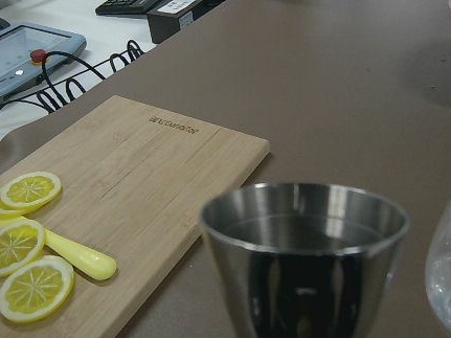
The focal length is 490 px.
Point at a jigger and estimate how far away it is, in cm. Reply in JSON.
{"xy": [303, 252], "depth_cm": 16.7}
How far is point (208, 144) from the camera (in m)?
0.552
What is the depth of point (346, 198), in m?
0.231
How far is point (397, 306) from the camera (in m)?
0.389
